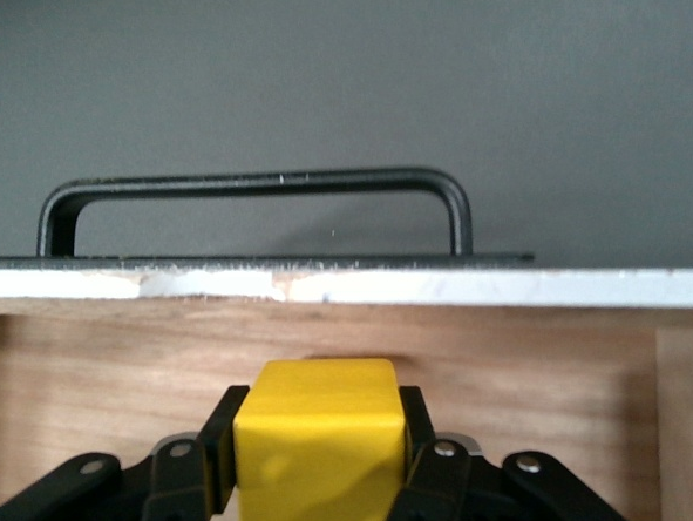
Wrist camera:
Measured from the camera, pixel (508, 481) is 4 inches away.
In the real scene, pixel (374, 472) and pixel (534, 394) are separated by 3 inches, point to point.
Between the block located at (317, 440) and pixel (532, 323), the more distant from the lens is pixel (532, 323).
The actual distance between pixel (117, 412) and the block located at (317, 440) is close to 5 inches.
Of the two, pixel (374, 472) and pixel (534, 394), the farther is pixel (534, 394).
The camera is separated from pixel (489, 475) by 4 inches.
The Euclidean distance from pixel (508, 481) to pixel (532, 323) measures 3 inches.
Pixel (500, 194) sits 11 inches from the camera.
